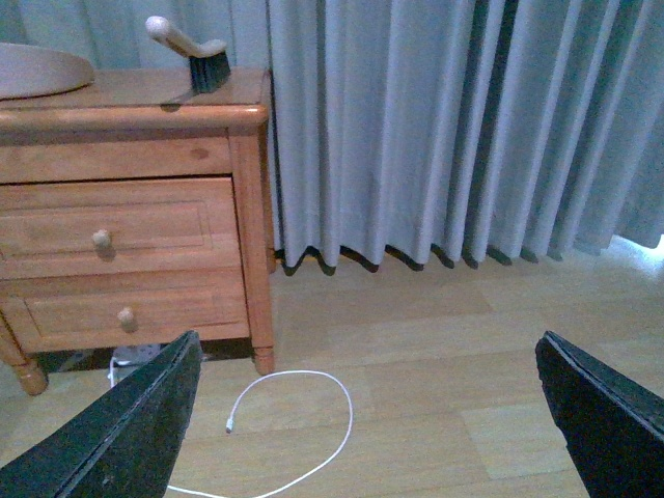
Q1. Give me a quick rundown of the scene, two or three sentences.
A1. A wooden dresser with round knobs stands on the left, with a rounded pale object and a black block holding a light-coloured piece on top. Long grey-blue curtains hang behind it, and a thin white cable lies in a loop on the light wood floor. Two dark gripper fingers show at the lower left and right edges.

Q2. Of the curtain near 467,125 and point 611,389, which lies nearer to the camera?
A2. point 611,389

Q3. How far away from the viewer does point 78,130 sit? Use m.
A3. 0.513

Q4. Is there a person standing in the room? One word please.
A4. No

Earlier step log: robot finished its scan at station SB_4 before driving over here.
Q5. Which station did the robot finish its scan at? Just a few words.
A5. Station SB_4

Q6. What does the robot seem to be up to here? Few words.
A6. Probably going for the loose floor cable

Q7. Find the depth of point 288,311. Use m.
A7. 1.030

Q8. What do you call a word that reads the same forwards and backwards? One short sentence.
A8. It's called a palindrome.

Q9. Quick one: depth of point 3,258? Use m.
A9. 0.586

